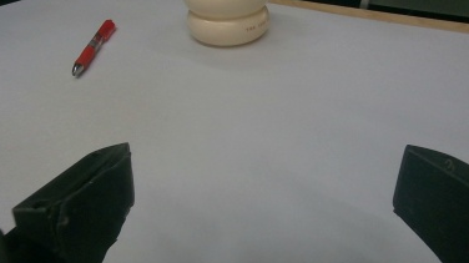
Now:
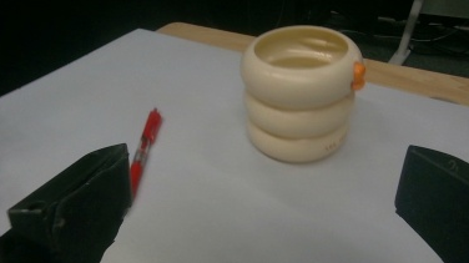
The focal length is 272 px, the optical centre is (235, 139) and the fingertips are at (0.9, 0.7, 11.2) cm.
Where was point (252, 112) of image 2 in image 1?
out of view
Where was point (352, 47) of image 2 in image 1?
out of view
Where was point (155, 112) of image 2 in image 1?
[109, 21]
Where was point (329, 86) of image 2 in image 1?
out of view
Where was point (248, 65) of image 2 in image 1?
out of view
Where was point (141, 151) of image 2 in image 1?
[95, 41]
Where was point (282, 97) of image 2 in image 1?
out of view
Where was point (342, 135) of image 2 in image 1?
[262, 20]
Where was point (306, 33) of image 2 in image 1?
out of view
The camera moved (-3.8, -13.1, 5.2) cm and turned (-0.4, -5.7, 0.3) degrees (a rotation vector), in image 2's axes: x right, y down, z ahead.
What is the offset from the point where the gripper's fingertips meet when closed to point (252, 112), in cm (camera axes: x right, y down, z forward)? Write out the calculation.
In image 1: out of view, so can't triangulate
Depth by eye ≈ 24.6 cm
Right of the camera = (x − centre x) × depth ÷ focal length = (252 − 235) × 24.6 ÷ 272 = 1.5 cm
Down from the camera = (y − centre y) × depth ÷ focal length = (112 − 139) × 24.6 ÷ 272 = -2.4 cm
From the fingertips = (right, down, depth) − fingertips = (1.5, -2.4, 24.6) − (0.9, 0.7, 11.2) = (0.6, -3.1, 13.4) cm
Is that point where the fingertips would close? no
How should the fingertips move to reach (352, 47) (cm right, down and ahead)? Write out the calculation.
In image 1: out of view, so can't triangulate
Depth by eye ≈ 21.7 cm
Right of the camera = (x − centre x) × depth ÷ focal length = (352 − 235) × 21.7 ÷ 272 = 9.3 cm
Down from the camera = (y − centre y) × depth ÷ focal length = (47 − 139) × 21.7 ÷ 272 = -7.3 cm
From the fingertips = (right, down, depth) − fingertips = (9.3, -7.3, 21.7) − (0.9, 0.7, 11.2) = (8.4, -8.0, 10.5) cm
Is that point where the fingertips would close? no
